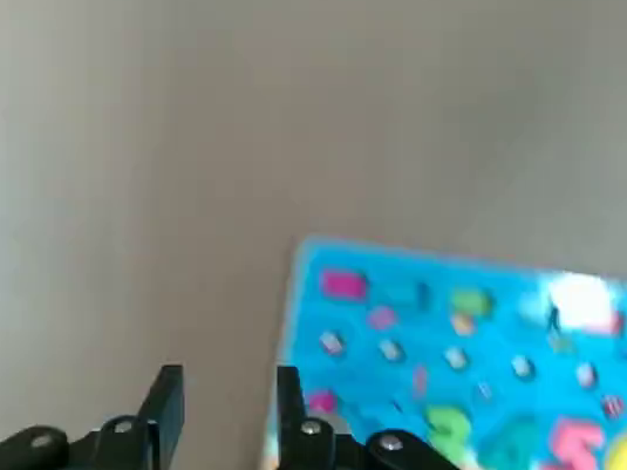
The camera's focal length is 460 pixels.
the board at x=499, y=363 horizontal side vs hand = Right
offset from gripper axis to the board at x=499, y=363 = Right: 14.4 centimeters; down: 3.0 centimeters
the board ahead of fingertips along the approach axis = 9.8 centimeters
